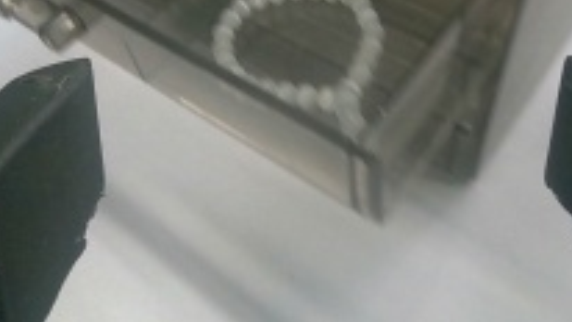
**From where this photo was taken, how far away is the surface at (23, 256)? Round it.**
Relative to the camera, the surface at (23, 256) sits at a depth of 8 centimeters.

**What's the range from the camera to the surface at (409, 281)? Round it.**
The camera sees the surface at (409, 281) at a depth of 21 centimeters.

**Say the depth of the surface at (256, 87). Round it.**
The camera is separated from the surface at (256, 87) by 13 centimeters.

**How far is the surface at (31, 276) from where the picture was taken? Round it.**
The surface at (31, 276) sits 8 centimeters from the camera.

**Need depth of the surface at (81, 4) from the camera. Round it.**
From where the picture was taken, the surface at (81, 4) is about 15 centimeters away.

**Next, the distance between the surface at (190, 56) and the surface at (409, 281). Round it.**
A straight line from the surface at (190, 56) to the surface at (409, 281) would be 11 centimeters long.

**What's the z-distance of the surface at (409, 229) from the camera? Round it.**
The depth of the surface at (409, 229) is 22 centimeters.

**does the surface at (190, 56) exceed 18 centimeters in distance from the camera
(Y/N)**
N.

